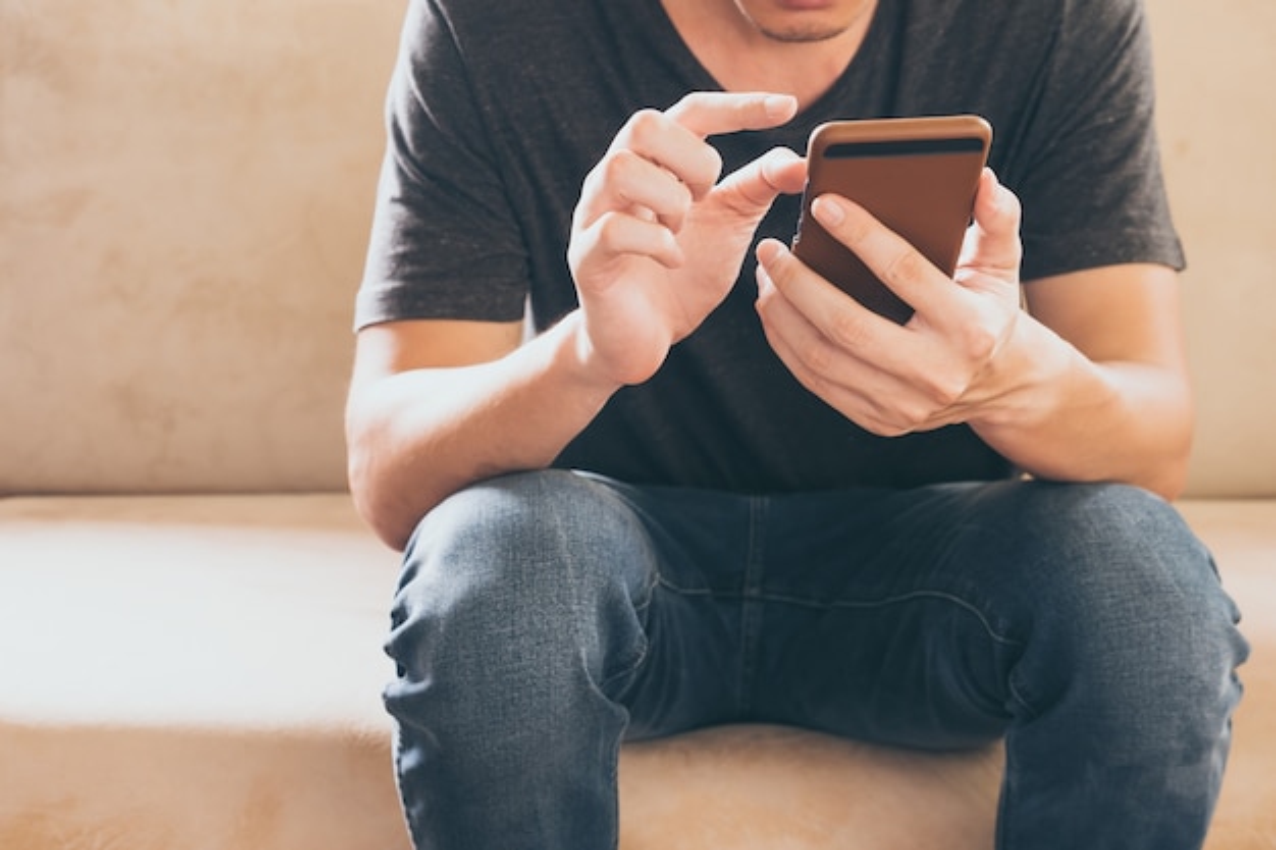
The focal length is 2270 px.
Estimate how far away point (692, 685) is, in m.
1.08
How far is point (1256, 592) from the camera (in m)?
1.25
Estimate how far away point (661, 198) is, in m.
0.93
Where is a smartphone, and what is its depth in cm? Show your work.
Location: (893, 192)
Edge pixels: (818, 272), (971, 115)
Size in the image = sqrt((971 - 818)^2 + (272 - 115)^2) = 219 px
Actual size: about 9.0 cm
Distance from the camera = focal length * actual size / size in the image = 2270 * 9.0 / 219 = 93.3 cm
